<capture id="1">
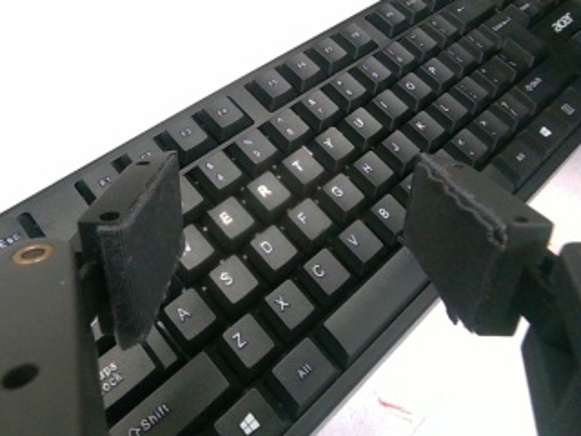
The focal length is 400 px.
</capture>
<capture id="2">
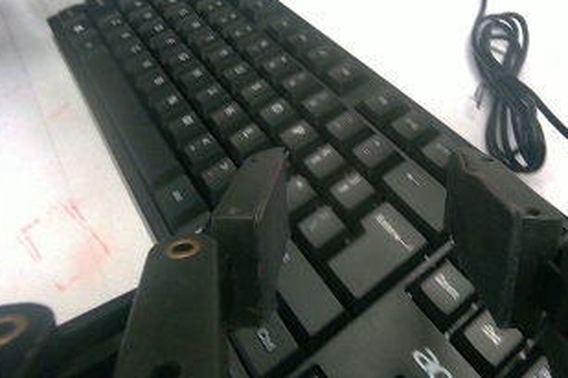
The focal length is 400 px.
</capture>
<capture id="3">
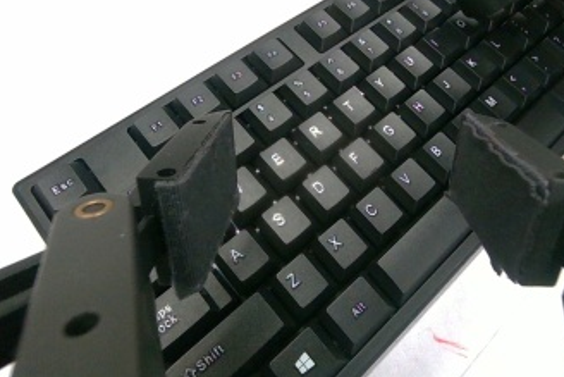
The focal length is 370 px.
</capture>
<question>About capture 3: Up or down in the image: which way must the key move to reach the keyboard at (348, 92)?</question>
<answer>up</answer>
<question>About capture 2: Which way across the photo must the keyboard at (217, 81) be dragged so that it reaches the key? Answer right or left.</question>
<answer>right</answer>
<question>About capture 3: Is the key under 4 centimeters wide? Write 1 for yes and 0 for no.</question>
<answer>1</answer>
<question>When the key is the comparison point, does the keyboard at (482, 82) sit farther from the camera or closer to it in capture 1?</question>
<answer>farther</answer>
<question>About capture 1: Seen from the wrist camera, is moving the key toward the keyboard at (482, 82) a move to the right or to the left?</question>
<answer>right</answer>
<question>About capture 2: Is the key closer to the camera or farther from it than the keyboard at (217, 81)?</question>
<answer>closer</answer>
